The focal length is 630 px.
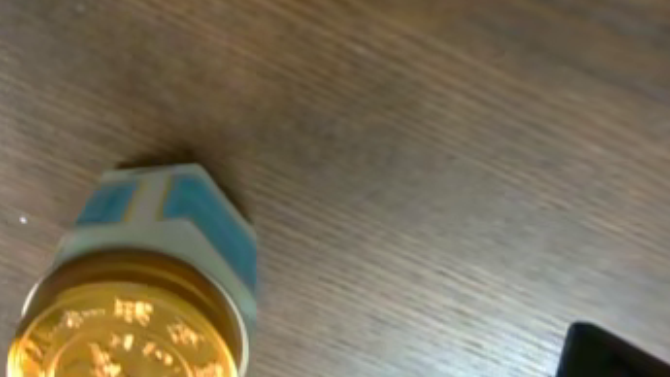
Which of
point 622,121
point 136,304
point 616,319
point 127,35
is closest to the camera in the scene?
point 136,304

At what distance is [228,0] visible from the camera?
12.9 cm

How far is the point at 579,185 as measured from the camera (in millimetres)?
155

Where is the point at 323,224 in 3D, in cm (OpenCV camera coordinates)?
(-0.3, 0.8, 15.3)

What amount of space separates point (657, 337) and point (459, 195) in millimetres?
67

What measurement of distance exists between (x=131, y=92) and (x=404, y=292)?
8.2cm

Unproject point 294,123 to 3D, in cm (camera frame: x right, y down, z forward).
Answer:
(-1.0, -1.5, 14.2)

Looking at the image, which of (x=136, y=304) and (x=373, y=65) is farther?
(x=373, y=65)

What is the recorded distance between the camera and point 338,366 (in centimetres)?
16.9

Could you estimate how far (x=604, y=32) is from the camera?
0.464 ft

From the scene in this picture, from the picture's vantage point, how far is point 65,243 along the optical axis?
0.366 ft

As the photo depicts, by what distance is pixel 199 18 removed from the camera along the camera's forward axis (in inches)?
5.13

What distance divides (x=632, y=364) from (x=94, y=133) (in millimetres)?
111

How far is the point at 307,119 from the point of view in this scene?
14.2cm

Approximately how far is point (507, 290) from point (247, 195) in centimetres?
6.9

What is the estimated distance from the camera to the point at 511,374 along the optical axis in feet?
0.574

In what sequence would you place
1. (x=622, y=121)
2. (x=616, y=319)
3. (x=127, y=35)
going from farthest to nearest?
(x=616, y=319) → (x=622, y=121) → (x=127, y=35)

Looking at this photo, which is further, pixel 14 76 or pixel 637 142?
pixel 637 142

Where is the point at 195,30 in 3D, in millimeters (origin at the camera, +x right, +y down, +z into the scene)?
(-30, -34, 131)

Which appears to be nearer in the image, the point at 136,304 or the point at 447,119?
the point at 136,304

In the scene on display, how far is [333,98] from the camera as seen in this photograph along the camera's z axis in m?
0.140

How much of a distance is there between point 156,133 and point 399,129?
0.180ft

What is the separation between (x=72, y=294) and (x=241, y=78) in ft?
0.202
